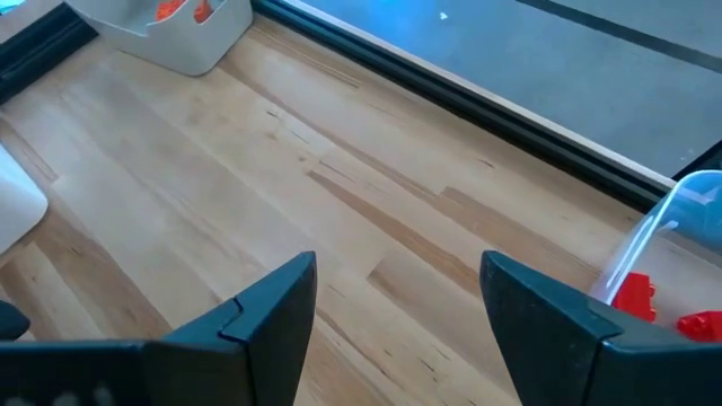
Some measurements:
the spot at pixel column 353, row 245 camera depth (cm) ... 32.1
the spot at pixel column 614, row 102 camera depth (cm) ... 130.1
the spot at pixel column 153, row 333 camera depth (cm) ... 30.7
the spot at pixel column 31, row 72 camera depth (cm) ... 47.0
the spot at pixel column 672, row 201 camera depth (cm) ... 25.4
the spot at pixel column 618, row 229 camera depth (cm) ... 29.8
